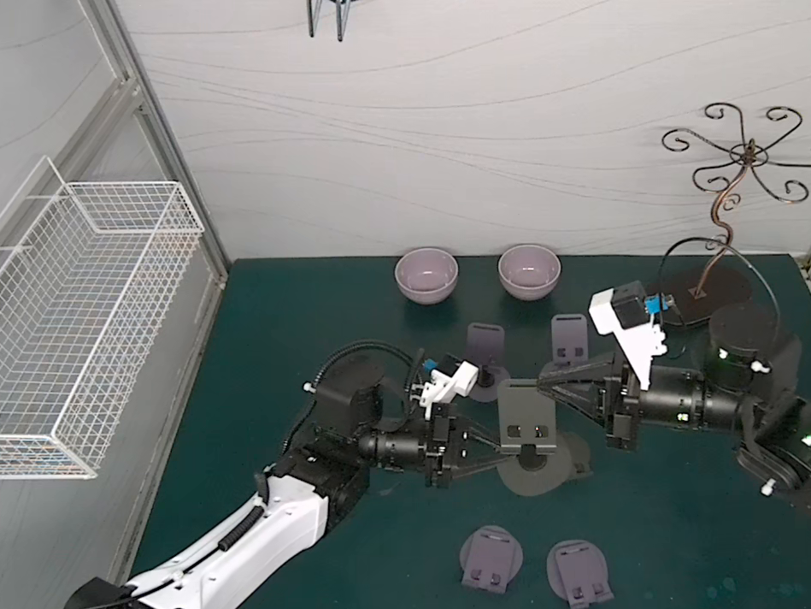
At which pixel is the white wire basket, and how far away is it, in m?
(34, 351), 0.704 m
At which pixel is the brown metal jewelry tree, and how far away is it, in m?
(704, 292), 1.166 m
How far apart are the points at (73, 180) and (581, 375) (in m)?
0.679
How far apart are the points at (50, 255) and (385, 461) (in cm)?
48.1
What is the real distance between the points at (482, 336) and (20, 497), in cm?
62.2
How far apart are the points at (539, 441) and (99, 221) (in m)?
0.640
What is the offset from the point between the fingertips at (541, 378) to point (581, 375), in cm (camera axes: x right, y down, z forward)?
3.6, -0.6, -3.3
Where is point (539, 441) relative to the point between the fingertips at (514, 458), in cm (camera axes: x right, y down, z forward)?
2.4, -3.0, -5.3
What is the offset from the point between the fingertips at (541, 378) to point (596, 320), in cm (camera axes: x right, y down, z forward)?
4.4, -5.8, -7.4
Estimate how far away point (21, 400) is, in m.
0.666
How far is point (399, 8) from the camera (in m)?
0.889
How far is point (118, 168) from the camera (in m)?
0.961
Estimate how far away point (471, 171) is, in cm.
111.6
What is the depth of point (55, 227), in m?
0.762
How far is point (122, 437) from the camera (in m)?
0.638
